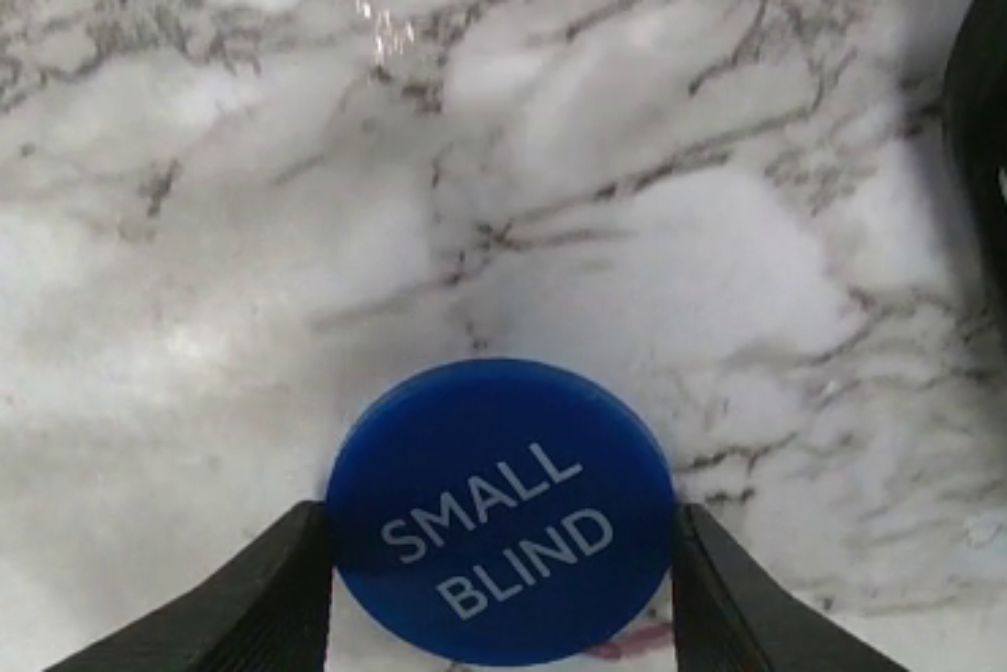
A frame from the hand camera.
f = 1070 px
### From the camera, how far is the blue round SMALL BLIND disc at column 502, row 496?
144 millimeters

### To grasp the blue round SMALL BLIND disc at column 502, row 496, what opening width is needed?
47 millimeters

